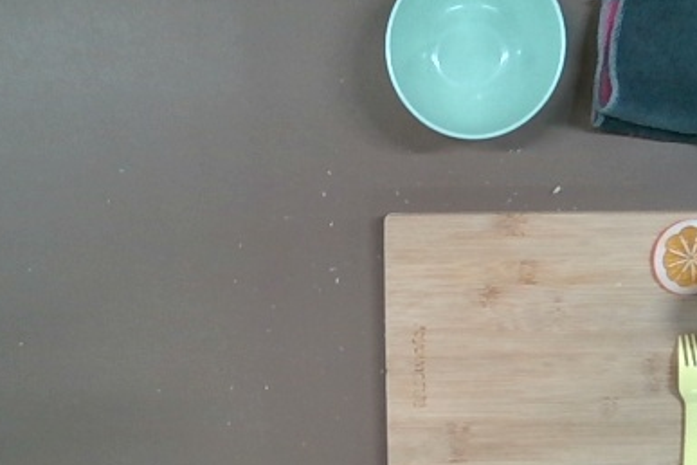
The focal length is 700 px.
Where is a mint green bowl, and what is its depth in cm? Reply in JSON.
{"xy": [476, 36], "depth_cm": 49.9}
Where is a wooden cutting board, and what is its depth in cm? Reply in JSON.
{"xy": [532, 328], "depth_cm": 54.9}
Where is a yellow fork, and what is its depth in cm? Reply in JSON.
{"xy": [688, 348], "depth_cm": 54.4}
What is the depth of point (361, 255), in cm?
55.1
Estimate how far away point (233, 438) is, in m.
0.590
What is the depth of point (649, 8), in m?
0.487
